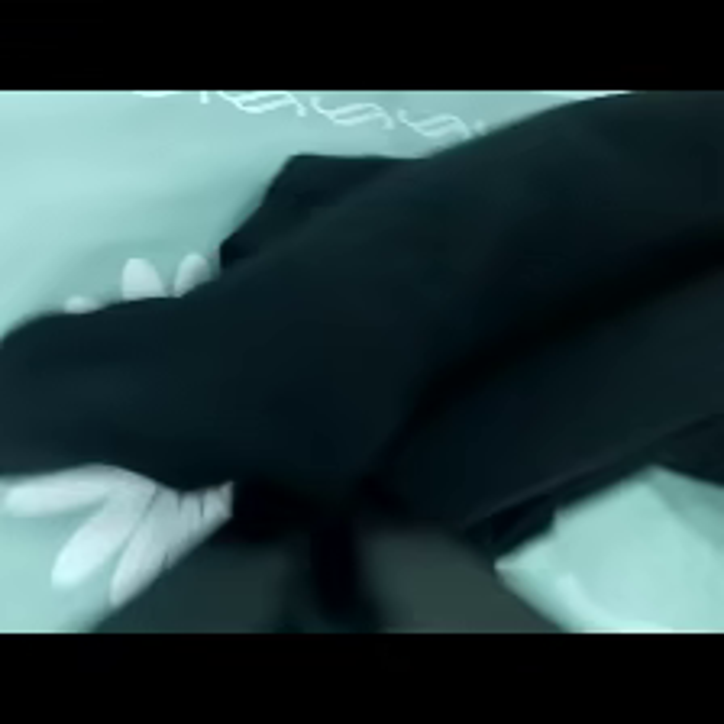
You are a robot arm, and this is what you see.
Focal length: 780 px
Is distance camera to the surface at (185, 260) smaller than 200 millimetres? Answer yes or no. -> no
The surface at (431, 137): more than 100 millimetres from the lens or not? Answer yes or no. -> yes
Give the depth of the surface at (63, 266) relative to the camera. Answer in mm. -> 239
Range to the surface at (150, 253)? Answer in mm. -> 250
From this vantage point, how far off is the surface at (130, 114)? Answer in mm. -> 246
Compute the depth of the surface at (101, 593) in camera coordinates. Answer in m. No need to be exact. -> 0.25
